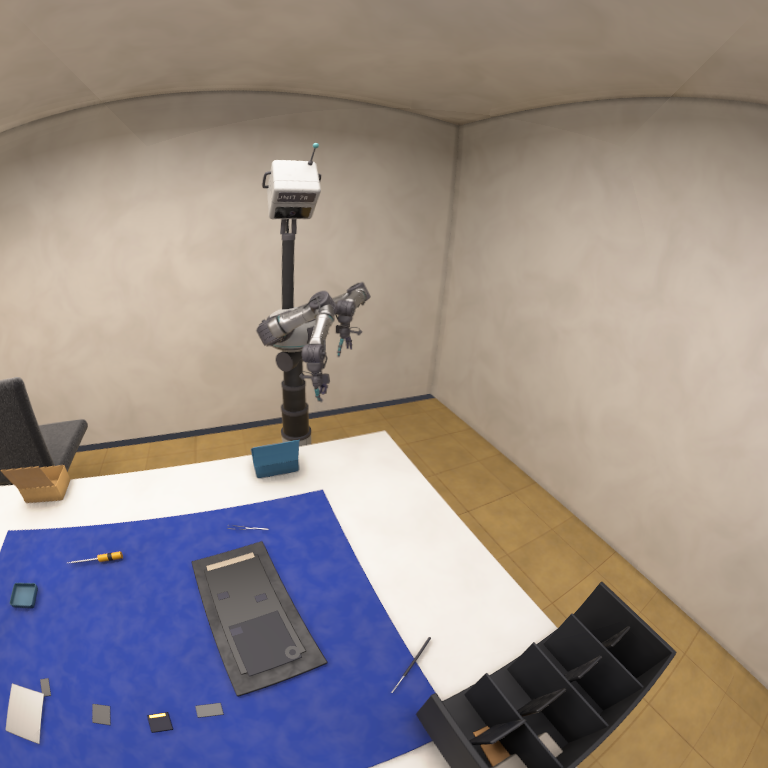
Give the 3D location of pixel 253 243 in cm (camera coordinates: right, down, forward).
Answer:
(-92.4, -99.5, 223.6)

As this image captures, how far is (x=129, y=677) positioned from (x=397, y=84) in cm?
296.4

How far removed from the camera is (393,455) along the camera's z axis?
53.11 inches

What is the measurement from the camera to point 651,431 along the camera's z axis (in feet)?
4.903

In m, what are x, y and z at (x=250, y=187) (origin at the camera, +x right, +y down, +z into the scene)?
(-0.924, -1.360, 2.049)

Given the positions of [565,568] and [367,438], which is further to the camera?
[565,568]

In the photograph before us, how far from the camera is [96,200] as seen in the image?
157.2cm

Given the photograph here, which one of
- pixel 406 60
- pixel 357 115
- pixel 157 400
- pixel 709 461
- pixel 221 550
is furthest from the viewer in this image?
pixel 157 400

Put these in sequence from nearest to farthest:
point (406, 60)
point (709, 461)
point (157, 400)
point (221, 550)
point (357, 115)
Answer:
point (221, 550) → point (709, 461) → point (406, 60) → point (357, 115) → point (157, 400)

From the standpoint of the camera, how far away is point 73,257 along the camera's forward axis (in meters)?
1.645

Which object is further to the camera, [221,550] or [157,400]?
[157,400]

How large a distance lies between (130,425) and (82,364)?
64.1 centimetres

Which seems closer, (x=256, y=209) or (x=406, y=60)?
(x=406, y=60)

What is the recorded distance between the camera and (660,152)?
1.114 metres

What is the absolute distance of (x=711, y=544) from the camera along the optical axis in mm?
1111

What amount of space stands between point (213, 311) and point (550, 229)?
2380 mm

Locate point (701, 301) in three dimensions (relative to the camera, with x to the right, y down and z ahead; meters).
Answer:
(1.505, -0.391, 1.150)

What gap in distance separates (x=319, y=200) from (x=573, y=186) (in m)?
1.740

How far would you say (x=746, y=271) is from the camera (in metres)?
0.898

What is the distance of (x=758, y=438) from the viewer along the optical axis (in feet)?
3.029

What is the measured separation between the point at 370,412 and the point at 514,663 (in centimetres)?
261.3

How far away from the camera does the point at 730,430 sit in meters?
1.066

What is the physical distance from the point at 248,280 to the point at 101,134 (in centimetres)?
161.7
